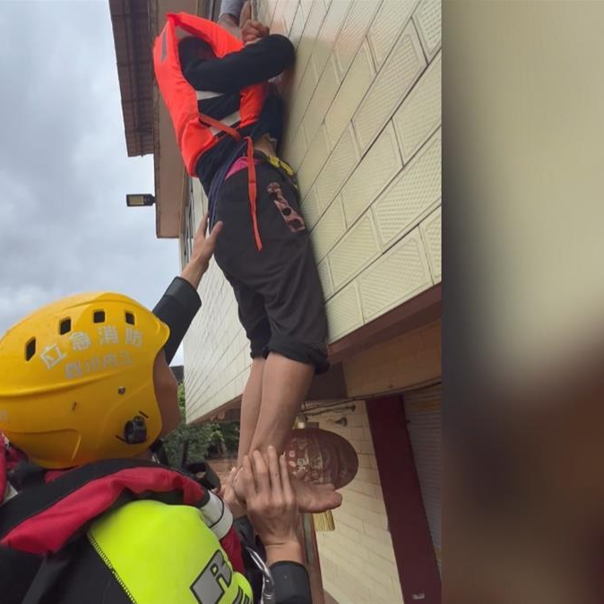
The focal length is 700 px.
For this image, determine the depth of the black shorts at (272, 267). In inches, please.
It's 60.7 in away.

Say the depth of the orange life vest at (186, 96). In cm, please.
The depth is 159.2 cm.

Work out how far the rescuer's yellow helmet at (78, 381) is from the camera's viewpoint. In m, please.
Maybe 1.125 m.

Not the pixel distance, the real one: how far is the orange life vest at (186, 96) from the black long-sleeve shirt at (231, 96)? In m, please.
Around 0.101 m.

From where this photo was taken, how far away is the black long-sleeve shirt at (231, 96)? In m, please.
It's roughly 1.601 m from the lens.

